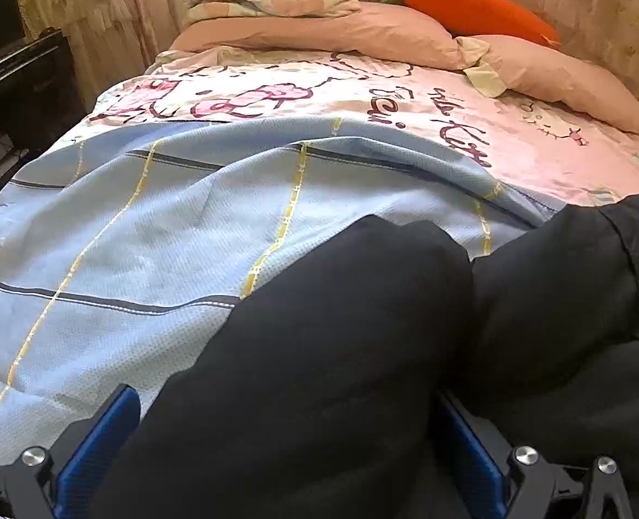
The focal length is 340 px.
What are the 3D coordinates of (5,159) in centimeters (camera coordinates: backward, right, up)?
(-94.9, -133.1, 48.8)

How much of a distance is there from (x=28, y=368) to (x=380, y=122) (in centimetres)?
40.8

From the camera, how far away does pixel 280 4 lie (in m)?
0.564

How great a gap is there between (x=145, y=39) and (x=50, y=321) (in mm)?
1144

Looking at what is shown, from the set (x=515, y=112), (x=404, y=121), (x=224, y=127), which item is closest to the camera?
(x=224, y=127)

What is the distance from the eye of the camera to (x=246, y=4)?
1.913 ft

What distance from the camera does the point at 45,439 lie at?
0.402 feet

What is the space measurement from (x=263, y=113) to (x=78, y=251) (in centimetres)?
26.1

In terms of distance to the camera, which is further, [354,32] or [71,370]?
[354,32]

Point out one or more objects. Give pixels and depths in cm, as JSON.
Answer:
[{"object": "light blue checked sheet", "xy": [102, 247], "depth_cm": 22.7}]

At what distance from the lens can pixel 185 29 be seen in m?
0.675

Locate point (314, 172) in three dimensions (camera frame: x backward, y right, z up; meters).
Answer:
(-0.279, -0.003, 0.073)

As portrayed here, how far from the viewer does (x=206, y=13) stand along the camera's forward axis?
622mm

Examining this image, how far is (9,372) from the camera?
14.9 centimetres

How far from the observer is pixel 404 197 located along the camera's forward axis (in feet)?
0.858

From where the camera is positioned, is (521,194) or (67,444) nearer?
(67,444)

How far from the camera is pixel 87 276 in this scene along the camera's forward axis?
0.207m

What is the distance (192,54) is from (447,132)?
0.579 meters
